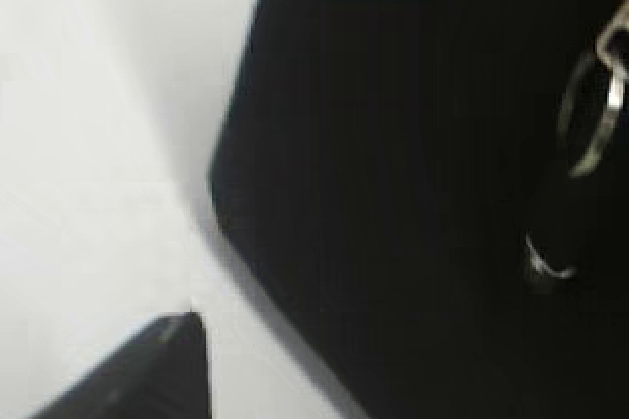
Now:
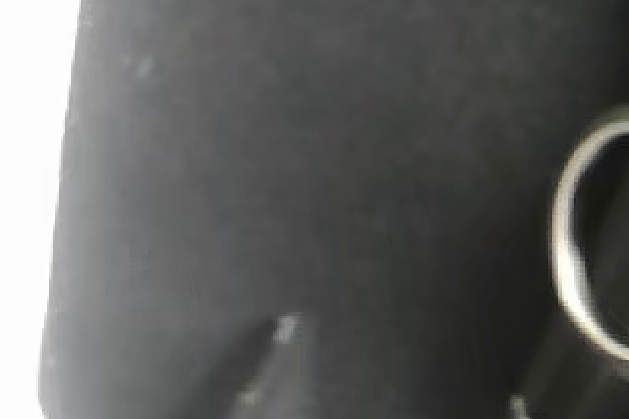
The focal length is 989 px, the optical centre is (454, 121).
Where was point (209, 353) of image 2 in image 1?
[289, 183]
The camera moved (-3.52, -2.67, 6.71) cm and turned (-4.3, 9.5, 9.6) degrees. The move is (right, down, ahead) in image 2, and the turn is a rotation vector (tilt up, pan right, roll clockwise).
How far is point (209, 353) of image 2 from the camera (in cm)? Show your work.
Match in image 1: (289, 183)
Lens distortion: small
With the camera's turn undone = (289, 183) rotated by (4.3, -9.5, -9.6) degrees = (123, 152)
Parallax in y = 152 − 353 = -201 px
Pixels from centre = 152 − 121 = 31 px
Depth = (focal length × move down − pixels from centre × move ahead) ÷ parallax = (989 × (-2.67) − 31 × 6.71) ÷ (-201) = (-2640.63 − 208.01) ÷ (-201) = -2848.64 ÷ (-201) = 14.2 cm
